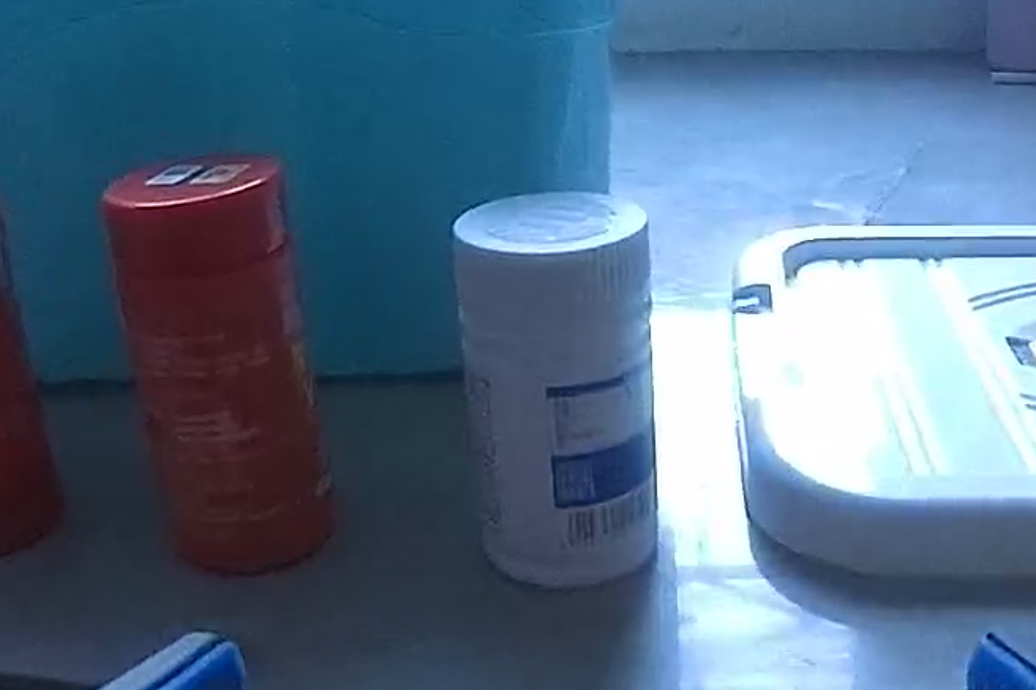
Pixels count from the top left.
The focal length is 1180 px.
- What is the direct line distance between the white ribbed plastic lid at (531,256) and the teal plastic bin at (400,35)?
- Approximately 12.6cm.
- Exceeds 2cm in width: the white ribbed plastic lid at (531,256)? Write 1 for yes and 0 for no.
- 1
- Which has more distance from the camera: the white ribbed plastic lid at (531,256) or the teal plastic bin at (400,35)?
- My answer is the teal plastic bin.
